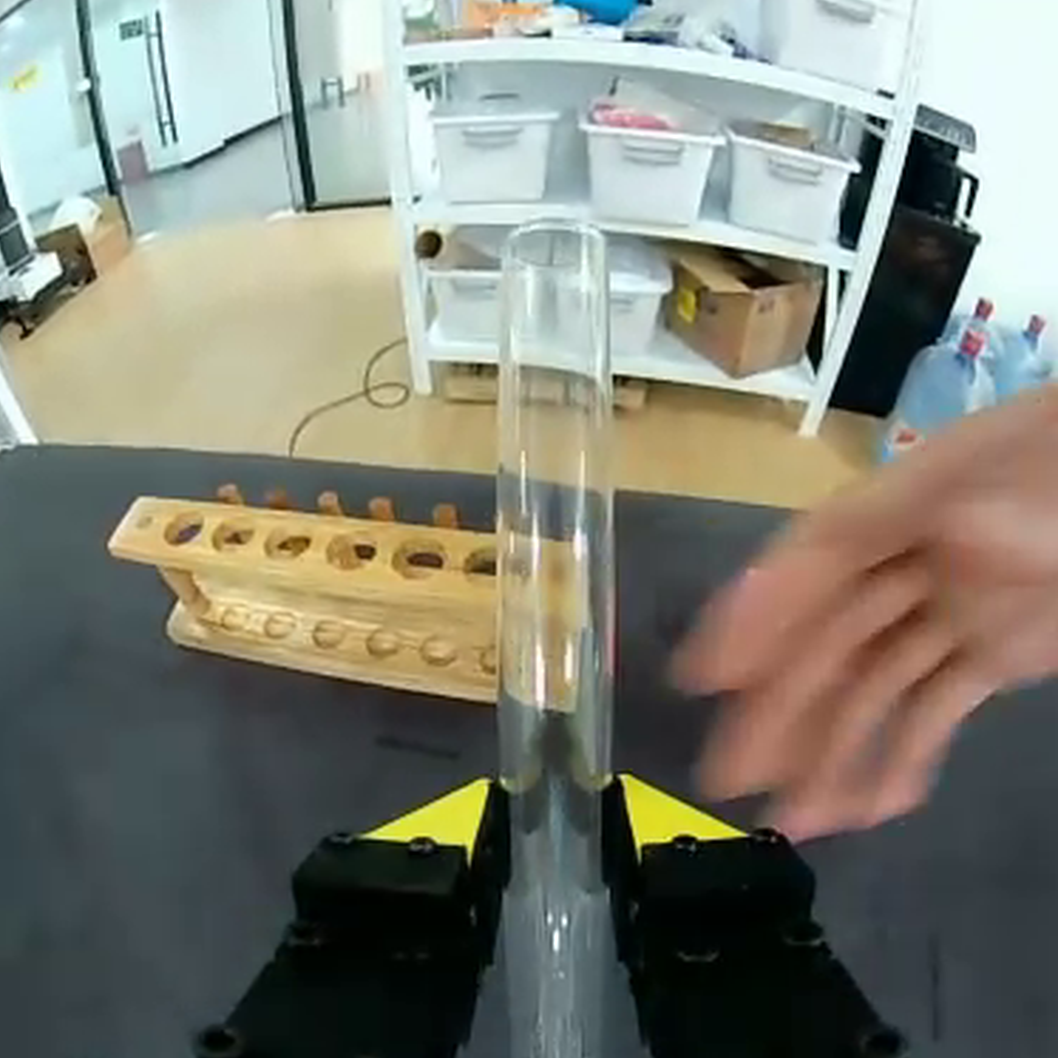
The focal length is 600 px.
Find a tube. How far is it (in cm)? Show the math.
Pixel: (557, 557)
Endpoints: (500, 679), (611, 679)
Apparent size = 611 − 500 = 111 px
Real size ≈ 2.0 cm
Distance from the camera = focal length × real size / apparent size = 600 × 2.0 / 111 = 10.8 cm
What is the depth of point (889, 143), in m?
0.94
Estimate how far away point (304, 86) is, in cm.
221.8
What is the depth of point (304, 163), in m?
2.59
